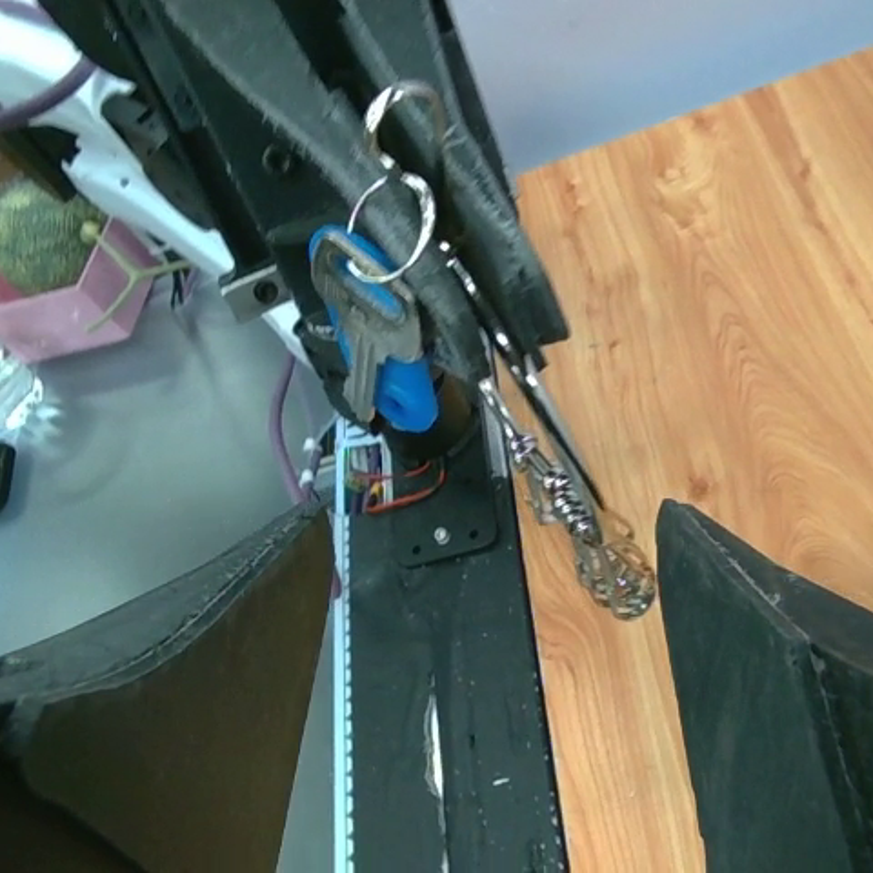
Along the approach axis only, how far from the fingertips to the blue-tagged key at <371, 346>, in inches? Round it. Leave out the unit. 1
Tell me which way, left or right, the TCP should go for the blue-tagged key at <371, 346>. left
